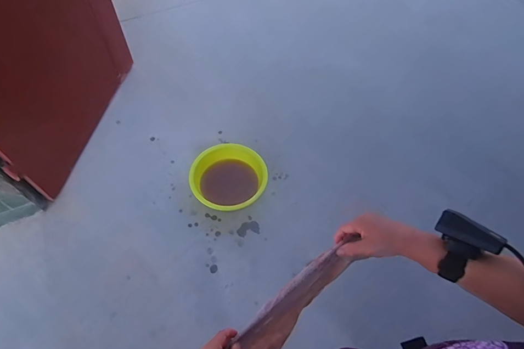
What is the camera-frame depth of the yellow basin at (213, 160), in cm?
148.0
